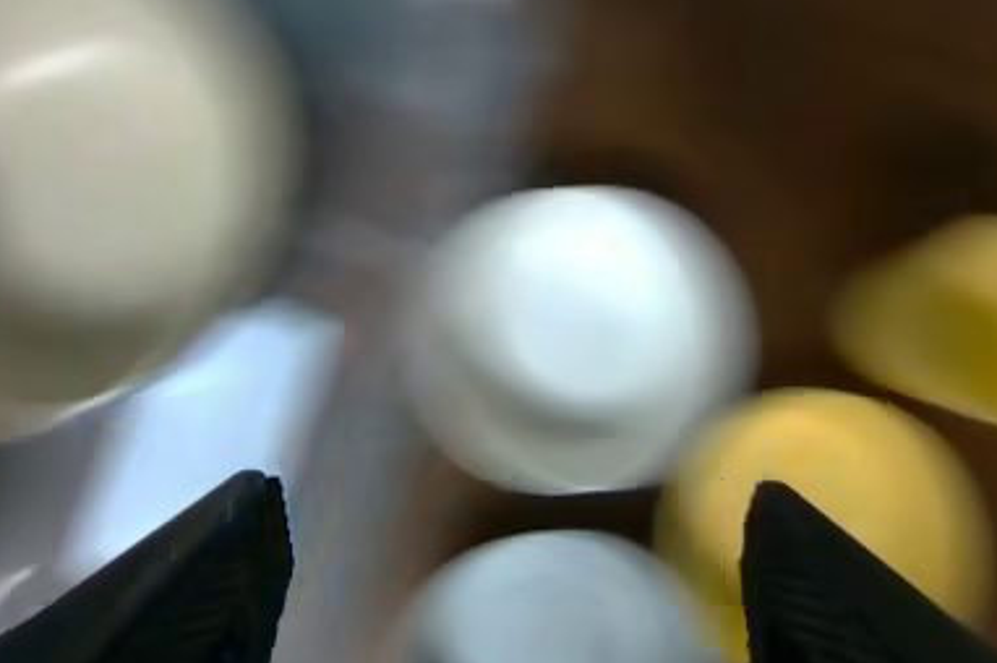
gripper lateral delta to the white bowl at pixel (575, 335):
3.0 cm to the right
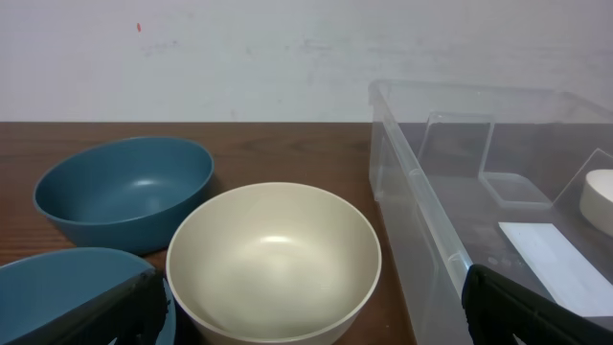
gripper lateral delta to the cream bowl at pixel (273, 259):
3.6 cm to the left
